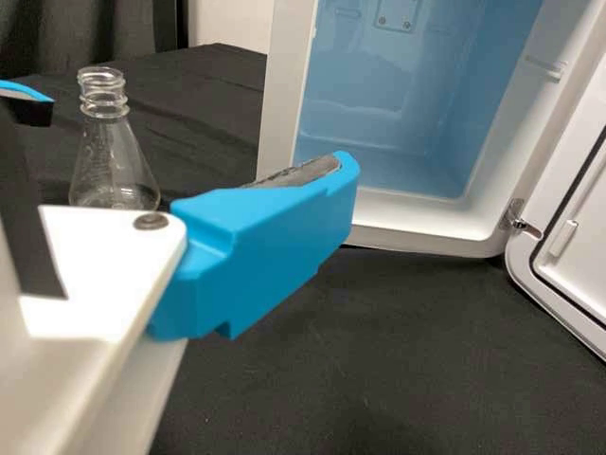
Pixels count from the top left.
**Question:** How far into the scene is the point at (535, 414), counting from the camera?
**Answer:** Roughly 0.296 metres from the viewpoint.

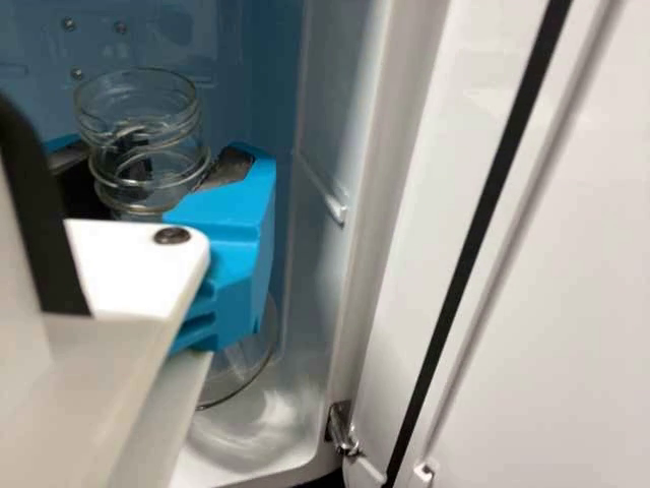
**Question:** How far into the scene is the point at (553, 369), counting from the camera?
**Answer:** Roughly 0.147 metres from the viewpoint.

